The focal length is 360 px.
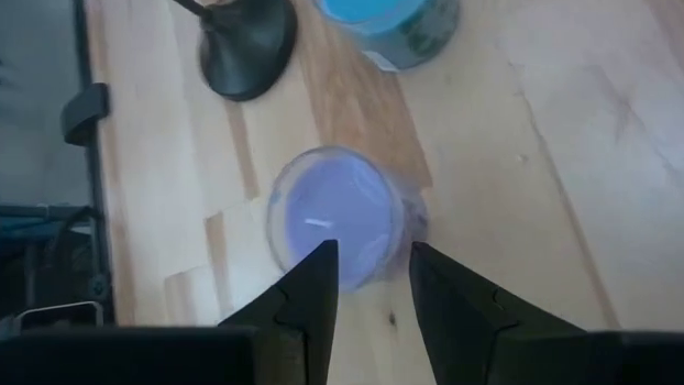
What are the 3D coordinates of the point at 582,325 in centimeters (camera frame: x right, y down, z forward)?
(8.0, 4.4, 11.8)

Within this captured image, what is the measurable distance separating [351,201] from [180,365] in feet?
0.343

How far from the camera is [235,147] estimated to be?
200 millimetres

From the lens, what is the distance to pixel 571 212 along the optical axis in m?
0.122

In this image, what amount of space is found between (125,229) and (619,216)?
0.883 feet

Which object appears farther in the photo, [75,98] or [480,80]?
[75,98]

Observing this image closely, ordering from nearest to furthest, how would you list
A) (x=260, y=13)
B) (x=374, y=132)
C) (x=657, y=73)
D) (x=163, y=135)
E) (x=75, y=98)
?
(x=657, y=73)
(x=374, y=132)
(x=260, y=13)
(x=163, y=135)
(x=75, y=98)

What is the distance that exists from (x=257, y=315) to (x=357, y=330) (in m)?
0.103

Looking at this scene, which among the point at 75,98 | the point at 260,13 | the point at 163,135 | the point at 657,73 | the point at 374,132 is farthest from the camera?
the point at 75,98

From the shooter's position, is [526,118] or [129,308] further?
[129,308]

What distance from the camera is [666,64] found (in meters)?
0.114

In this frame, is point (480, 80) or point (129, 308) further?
point (129, 308)

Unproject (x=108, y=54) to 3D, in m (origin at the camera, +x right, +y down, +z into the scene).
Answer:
(-0.178, -0.105, 0.272)

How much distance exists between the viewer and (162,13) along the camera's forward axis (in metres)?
0.244

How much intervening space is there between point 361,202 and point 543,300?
0.073m

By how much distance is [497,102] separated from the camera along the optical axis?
0.449 feet

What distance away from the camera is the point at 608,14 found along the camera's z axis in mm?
122

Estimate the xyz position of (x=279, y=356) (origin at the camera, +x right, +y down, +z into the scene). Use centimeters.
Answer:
(-0.8, 2.1, 4.5)

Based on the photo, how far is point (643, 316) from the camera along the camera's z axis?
11.1cm

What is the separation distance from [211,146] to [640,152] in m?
0.197

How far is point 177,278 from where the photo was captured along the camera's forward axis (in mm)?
213

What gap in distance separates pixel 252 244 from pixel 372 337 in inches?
3.06

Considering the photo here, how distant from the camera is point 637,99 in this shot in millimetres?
117
